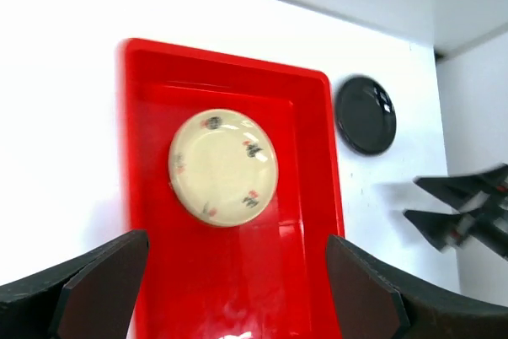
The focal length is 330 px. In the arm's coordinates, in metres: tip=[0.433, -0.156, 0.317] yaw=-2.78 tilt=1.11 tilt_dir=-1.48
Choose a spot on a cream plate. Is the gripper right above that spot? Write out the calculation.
Cream plate: pixel (222, 155)
Where the gripper would land: (129, 249)
Gap right in the picture ≈ 0.105 m
Gap up in the picture ≈ 0.124 m
Picture right, in the arm's axes = (cos(yaw), sin(yaw)) = (cos(-2.78), sin(-2.78)) = (-0.935, -0.354)
Picture up, in the arm's axes = (-sin(yaw), cos(yaw)) = (0.354, -0.935)
Move = gap right * picture right + gap up * picture up = 0.105 * (-0.935, -0.354) + 0.124 * (0.354, -0.935) = (-0.054, -0.153) m
Goal = tip + move = (0.433, -0.156) + (-0.054, -0.153) = (0.379, -0.309) m
Length of the move = sqrt((-0.054)^2 + (-0.153)^2) = 0.162 m
Lined up (within 0.02 m)? 0.162 >= 0.02, so no
